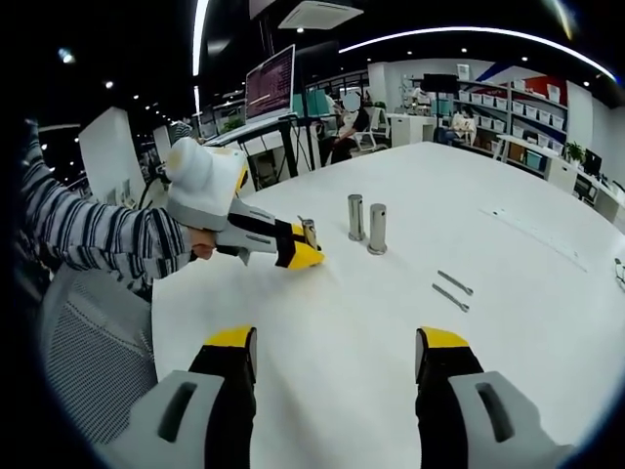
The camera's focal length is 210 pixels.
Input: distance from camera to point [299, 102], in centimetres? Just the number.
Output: 156.1
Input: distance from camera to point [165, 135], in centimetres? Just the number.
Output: 340.2
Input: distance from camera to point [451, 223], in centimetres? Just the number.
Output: 30.2
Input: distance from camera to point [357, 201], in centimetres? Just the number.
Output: 26.4
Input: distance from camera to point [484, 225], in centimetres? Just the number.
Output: 28.5
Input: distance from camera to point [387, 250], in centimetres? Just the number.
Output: 27.1
